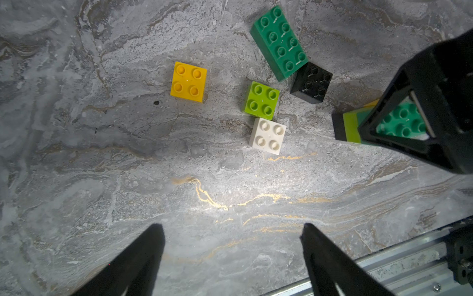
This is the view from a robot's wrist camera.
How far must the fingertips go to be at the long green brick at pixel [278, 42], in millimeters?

174 millimeters

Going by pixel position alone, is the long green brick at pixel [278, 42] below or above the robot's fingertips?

above

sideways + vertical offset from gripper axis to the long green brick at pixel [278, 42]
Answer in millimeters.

48 millimeters right, 96 millimeters up

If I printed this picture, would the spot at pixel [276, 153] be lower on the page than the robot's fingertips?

no

